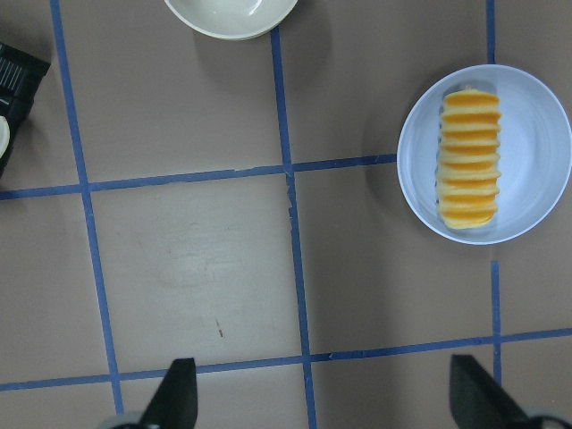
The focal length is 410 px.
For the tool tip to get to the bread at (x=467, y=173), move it 180 millimeters to the right, 70 millimeters up and 300 millimeters forward.
